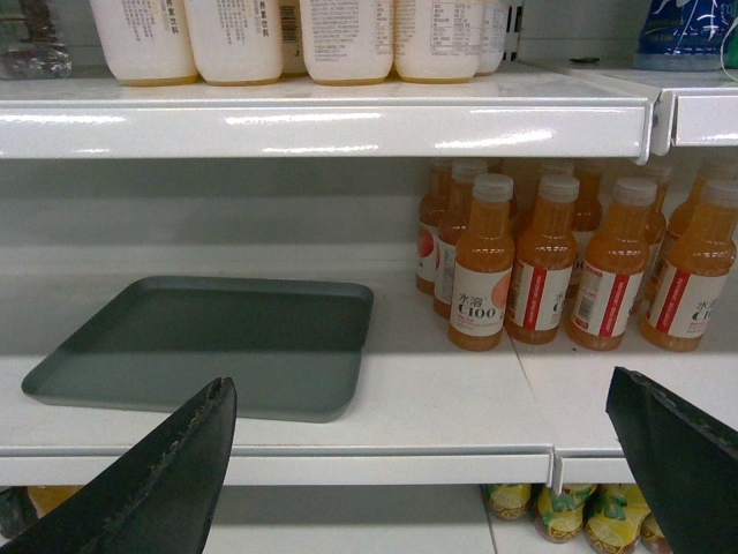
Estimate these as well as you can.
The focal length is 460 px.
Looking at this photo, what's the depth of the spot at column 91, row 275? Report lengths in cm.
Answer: 68.4
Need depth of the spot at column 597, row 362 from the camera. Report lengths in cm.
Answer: 51.2
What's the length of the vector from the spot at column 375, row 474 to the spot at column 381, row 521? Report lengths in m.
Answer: 0.285
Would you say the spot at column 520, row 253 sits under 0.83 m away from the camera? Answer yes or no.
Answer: yes
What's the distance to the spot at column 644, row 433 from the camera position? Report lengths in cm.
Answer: 8.9
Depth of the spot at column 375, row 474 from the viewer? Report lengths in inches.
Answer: 16.4
